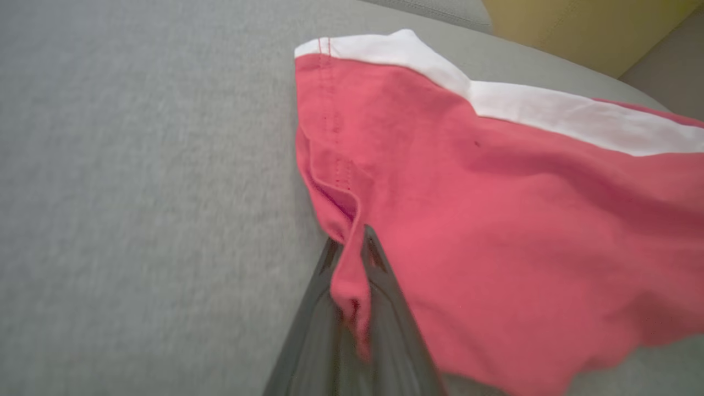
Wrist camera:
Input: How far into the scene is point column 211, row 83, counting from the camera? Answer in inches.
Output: 5.2 inches.
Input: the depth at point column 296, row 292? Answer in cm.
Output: 9.4 centimetres.
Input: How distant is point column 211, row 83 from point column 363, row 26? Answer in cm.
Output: 14.3 centimetres.
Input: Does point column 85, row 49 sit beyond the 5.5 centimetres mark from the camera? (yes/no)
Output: Yes.
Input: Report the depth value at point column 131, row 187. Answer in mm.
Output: 95 millimetres.
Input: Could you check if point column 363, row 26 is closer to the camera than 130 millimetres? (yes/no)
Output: No.
